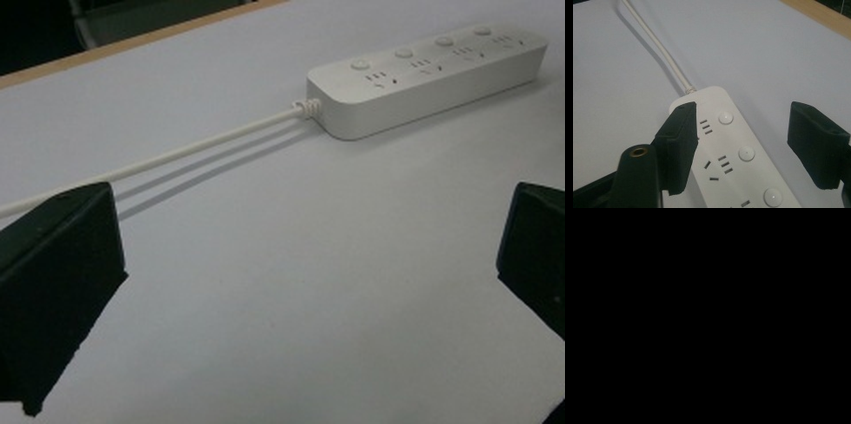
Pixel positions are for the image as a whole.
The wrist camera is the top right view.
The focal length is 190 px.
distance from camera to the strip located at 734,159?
About 169 millimetres from the camera.
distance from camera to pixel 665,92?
About 255 millimetres from the camera.
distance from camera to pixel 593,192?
About 63 millimetres from the camera.
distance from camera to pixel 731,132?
About 184 millimetres from the camera.
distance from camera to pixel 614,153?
About 210 millimetres from the camera.
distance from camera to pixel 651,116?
About 235 millimetres from the camera.
